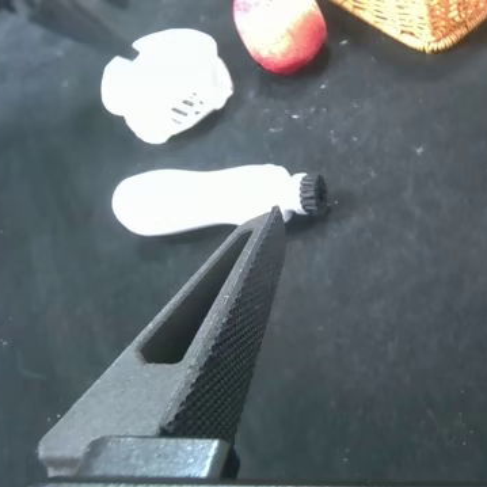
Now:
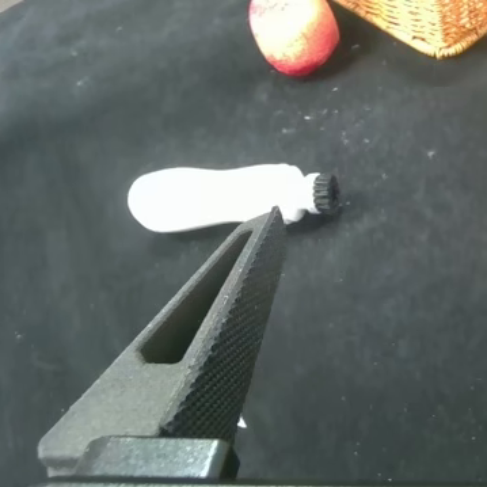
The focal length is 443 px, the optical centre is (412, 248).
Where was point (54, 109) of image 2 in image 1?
[40, 111]
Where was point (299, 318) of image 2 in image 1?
[287, 321]
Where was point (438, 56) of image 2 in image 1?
[427, 50]
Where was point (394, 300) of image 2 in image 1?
[383, 302]
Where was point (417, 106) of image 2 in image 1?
[406, 102]
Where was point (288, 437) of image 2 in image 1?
[276, 443]
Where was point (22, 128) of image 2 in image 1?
[7, 131]
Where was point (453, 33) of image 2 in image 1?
[442, 26]
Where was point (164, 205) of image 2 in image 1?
[150, 208]
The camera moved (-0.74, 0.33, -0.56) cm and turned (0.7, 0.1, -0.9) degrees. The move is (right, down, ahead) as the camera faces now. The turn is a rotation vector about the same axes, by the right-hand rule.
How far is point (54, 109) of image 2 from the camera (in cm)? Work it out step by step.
Same point in image 1: (40, 111)
Lens distortion: too large to triangulate
Depth by eye ≈ 44.1 cm
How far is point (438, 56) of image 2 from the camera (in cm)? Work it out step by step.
Same point in image 1: (427, 50)
Lens distortion: small
Without the rotation = (427, 50) rotated by (-0.7, -0.1, 0.9) degrees = (429, 57)
Parallax in x = 429 - 438 = -9 px, too small to triangulate
Depth by eye ≈ 37.0 cm
